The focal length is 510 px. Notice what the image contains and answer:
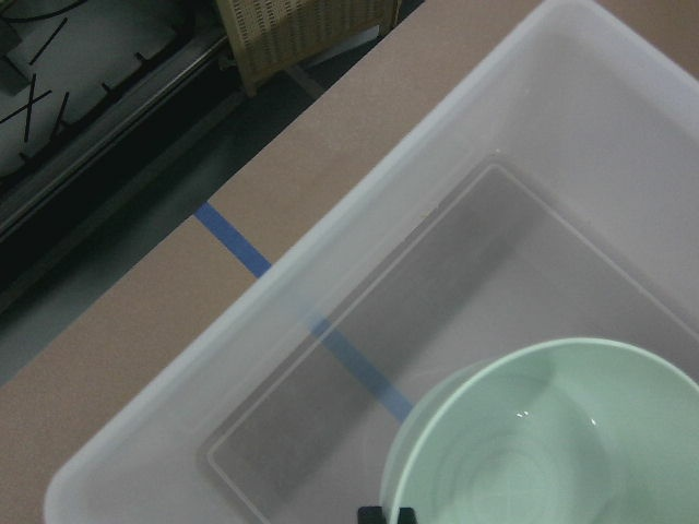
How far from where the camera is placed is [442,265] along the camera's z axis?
25.8cm

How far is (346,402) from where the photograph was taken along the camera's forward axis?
24.2 cm

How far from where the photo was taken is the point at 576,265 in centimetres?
25.9

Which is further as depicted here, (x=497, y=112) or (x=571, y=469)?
(x=497, y=112)

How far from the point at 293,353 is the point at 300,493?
0.064 m

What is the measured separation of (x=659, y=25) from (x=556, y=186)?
0.415ft

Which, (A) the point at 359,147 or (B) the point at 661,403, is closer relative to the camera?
(B) the point at 661,403

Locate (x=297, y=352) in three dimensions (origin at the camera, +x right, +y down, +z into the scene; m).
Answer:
(-0.026, 0.042, 0.247)

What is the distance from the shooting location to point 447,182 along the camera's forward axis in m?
0.267

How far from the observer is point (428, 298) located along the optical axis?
0.254m

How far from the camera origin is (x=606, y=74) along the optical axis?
197 mm

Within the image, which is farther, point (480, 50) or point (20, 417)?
point (480, 50)

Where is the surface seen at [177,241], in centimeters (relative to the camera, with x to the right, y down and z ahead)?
(-8.8, -1.2, 26.0)

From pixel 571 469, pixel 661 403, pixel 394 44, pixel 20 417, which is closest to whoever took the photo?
pixel 661 403

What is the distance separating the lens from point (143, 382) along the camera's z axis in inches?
9.58

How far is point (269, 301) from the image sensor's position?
0.700 feet

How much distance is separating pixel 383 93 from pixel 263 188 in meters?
0.085

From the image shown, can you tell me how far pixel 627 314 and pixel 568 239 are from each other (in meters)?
0.047

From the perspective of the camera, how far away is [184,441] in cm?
23.1

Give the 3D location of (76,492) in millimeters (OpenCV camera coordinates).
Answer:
(-93, 78, 173)

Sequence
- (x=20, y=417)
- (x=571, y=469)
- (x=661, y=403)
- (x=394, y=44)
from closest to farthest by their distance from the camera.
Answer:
(x=661, y=403) → (x=571, y=469) → (x=20, y=417) → (x=394, y=44)

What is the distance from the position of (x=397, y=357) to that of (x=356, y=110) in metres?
0.135

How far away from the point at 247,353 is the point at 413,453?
0.097 m
